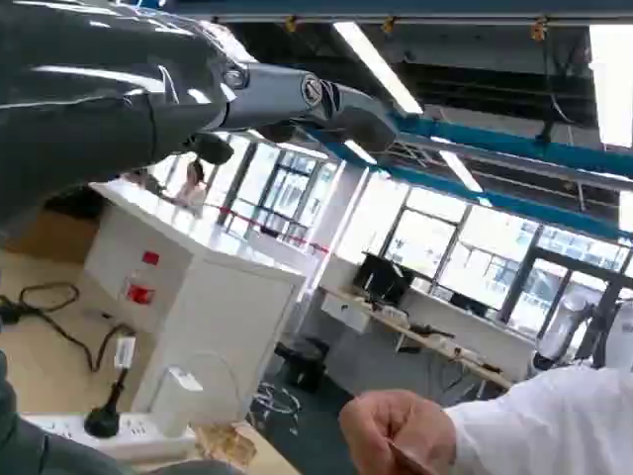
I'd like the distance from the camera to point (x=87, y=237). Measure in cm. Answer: The estimated depth of point (x=87, y=237) from the camera is 102.3 cm.
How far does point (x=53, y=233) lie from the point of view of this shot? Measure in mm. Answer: Seen from the camera, point (x=53, y=233) lies at a depth of 964 mm.
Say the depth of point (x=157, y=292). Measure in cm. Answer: From the viewpoint of this photo, point (x=157, y=292) is 76.9 cm away.
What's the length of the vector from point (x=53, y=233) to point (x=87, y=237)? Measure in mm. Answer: Measured in 3D, the distance from point (x=53, y=233) to point (x=87, y=237) is 79 mm.
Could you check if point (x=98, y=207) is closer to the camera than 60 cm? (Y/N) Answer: N.
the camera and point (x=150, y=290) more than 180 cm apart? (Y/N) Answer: N.
